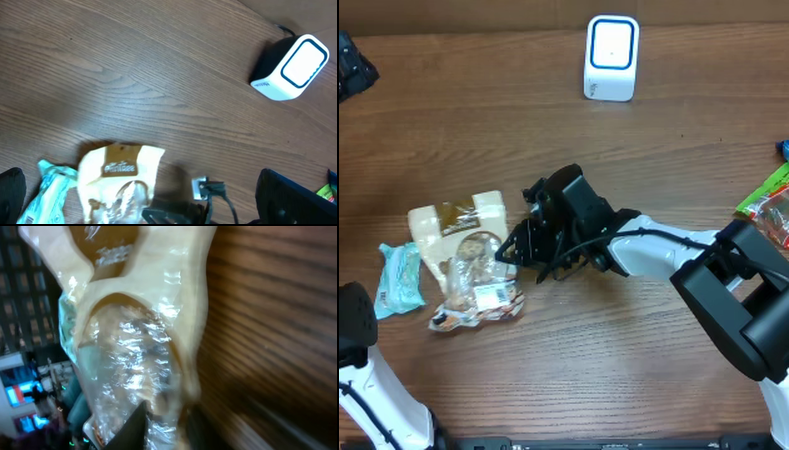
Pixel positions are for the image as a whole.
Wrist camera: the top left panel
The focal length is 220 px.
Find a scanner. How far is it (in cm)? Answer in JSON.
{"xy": [292, 65], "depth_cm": 42.7}
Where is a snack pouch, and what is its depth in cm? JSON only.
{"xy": [120, 170], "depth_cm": 39.0}
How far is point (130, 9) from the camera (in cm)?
40.8
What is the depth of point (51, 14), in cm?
36.9
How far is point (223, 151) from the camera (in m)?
0.482
